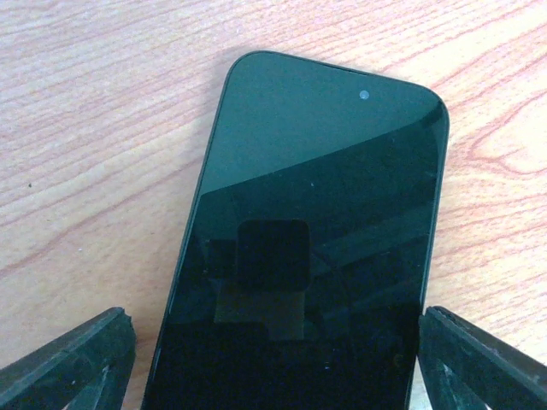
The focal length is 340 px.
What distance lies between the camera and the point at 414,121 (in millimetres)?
108

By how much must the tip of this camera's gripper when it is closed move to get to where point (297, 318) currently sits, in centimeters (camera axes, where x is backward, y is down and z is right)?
(-0.2, -0.2, 0.6)

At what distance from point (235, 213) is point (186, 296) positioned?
0.092ft

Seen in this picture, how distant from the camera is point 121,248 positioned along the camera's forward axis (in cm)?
10.1

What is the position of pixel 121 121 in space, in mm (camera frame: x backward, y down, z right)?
(-108, -28, -49)

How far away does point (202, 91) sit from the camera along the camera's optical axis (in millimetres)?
112

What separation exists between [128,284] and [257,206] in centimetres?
4.5

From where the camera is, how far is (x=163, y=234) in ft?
0.34

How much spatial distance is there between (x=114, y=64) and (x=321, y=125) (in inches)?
2.87

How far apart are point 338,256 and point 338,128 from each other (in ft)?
0.13

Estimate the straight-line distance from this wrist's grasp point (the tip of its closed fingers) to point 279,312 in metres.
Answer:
0.005

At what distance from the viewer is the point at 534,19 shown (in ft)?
0.40

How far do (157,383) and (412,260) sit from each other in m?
0.08

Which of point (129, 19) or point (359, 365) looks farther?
point (129, 19)

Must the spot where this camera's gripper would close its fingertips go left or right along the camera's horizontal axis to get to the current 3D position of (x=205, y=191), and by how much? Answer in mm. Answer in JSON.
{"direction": "left", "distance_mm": 21}

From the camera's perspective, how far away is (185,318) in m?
0.10

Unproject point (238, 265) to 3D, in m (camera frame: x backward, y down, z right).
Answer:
(-0.098, 0.017, -0.010)

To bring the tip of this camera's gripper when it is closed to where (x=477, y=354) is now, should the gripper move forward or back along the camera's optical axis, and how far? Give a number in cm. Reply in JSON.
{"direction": "back", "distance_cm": 2.7}

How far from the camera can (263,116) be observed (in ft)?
0.35

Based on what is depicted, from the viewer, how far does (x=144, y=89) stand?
11.1cm

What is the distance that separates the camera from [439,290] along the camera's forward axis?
103 mm

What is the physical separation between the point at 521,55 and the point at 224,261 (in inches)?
5.04

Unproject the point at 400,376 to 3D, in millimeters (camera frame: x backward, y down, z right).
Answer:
(-95, 49, 37)
